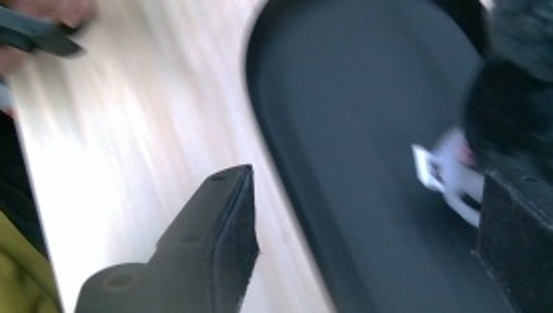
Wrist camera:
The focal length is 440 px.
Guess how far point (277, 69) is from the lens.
Approximately 30.2cm.
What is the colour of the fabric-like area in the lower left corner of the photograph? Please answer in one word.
Yellow
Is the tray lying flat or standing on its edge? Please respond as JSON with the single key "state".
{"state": "flat"}
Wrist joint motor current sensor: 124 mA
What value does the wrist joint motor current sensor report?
The wrist joint motor current sensor reports 124 mA.
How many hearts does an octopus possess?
An octopus possesses three hearts.
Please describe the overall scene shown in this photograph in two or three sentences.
The photograph shows a dark tray with rounded corners on a pale, wood-grained surface, with dark gripper fingers at the lower edge and the right side. At the right, a dark, fuzzy-looking item and a small whitish item appear in front of the tray. The image is somewhat blurred, and part of a person's hand appears to be visible at the upper left.
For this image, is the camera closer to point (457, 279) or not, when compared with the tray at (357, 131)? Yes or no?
Yes.
